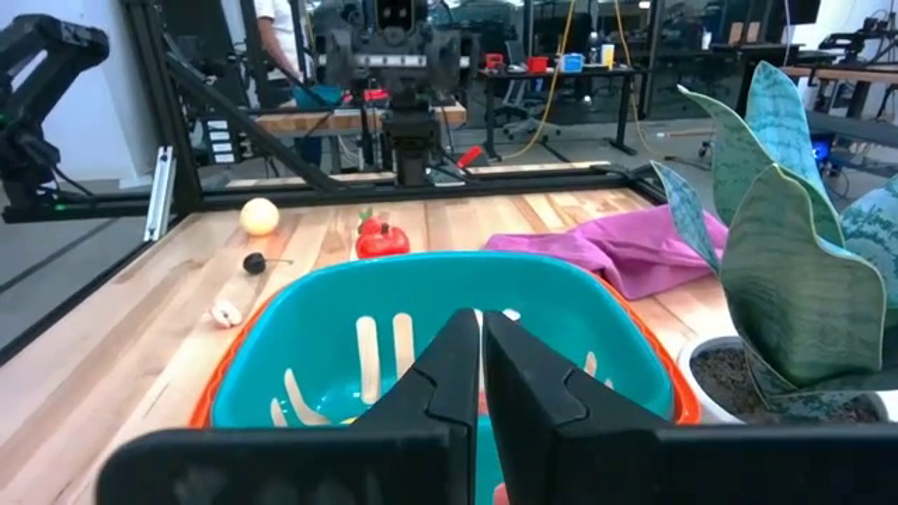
**which is deeper the smooth orange ball at (260, 215) or the basket at (369, 307)**
Looks like the smooth orange ball.

**the smooth orange ball at (260, 215), width
I need it in inches.**
1.9 inches wide.

